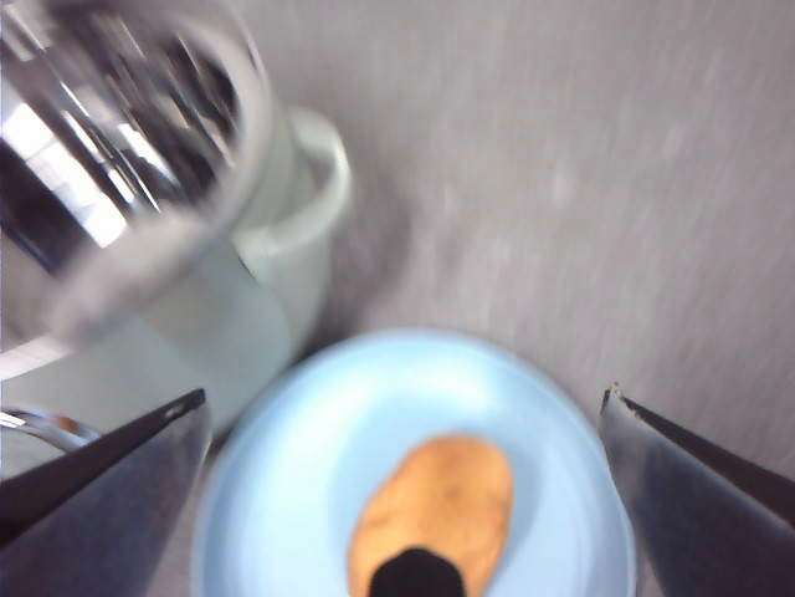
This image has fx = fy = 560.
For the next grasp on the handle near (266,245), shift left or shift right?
Left.

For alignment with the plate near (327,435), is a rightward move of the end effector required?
No.

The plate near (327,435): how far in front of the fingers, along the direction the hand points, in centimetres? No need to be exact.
15 centimetres.

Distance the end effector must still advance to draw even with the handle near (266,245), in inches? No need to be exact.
4 inches.

